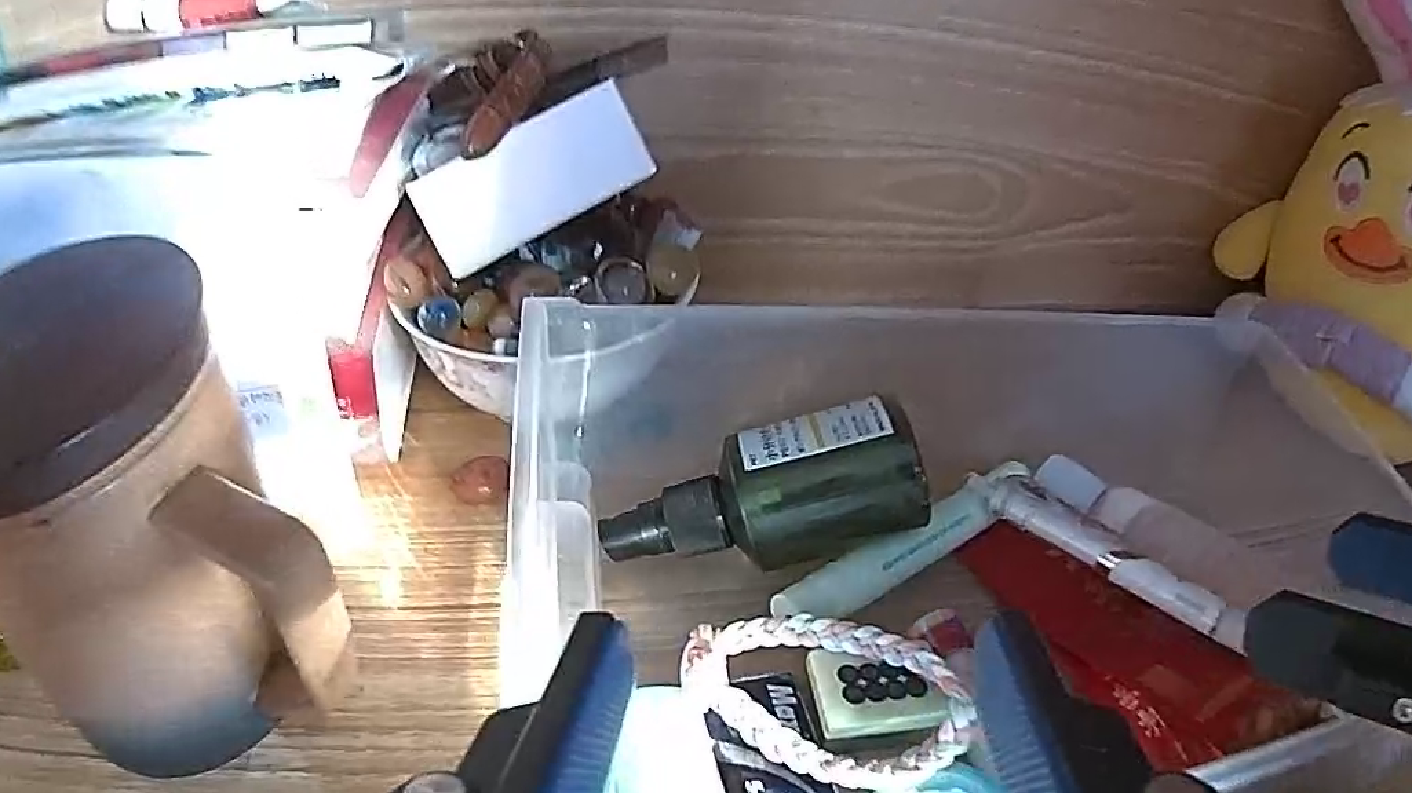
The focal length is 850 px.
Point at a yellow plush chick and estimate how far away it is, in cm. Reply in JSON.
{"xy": [1407, 273], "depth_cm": 29.1}
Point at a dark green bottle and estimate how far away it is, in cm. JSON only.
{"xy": [821, 478], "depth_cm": 22.9}
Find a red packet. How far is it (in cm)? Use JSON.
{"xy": [1153, 672], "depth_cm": 21.8}
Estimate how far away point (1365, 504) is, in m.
0.23
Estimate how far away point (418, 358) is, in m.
0.30
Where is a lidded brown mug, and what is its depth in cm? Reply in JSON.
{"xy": [106, 493], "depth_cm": 11.5}
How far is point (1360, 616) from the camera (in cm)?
13.3
